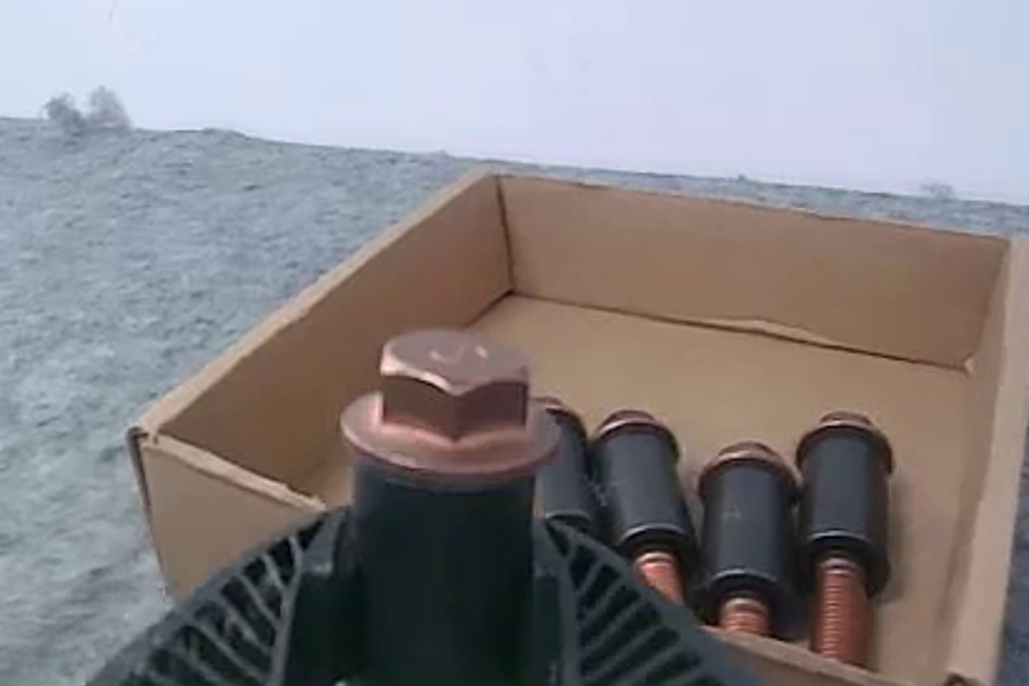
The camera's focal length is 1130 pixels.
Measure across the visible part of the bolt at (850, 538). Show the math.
Actual size ~ 1.6 cm
Opposite edges: (799, 538), (885, 538)
Apparent size = 885 - 799 = 86 px
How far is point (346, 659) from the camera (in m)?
0.114
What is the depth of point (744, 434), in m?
0.275
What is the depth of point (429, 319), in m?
0.303
